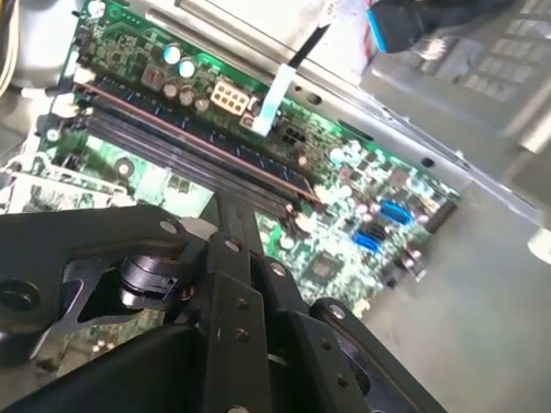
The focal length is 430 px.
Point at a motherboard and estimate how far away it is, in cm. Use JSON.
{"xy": [361, 215], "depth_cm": 27.0}
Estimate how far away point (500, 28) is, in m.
0.147
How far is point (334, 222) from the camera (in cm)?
27.7
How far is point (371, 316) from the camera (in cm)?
30.4
